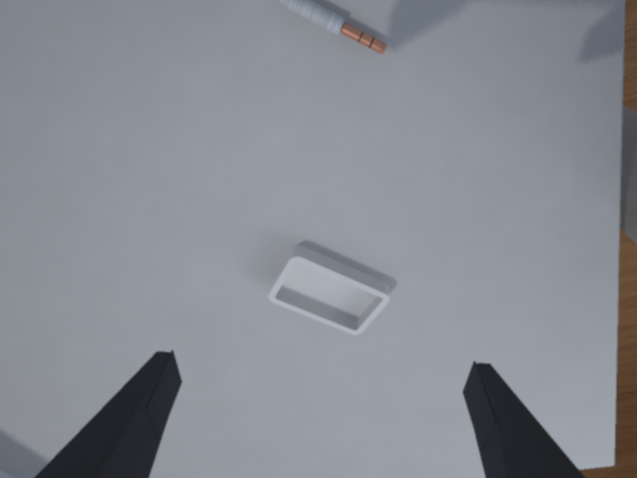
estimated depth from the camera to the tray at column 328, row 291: 359 mm.
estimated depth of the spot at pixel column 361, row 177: 290 mm.
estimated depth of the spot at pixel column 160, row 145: 289 mm.
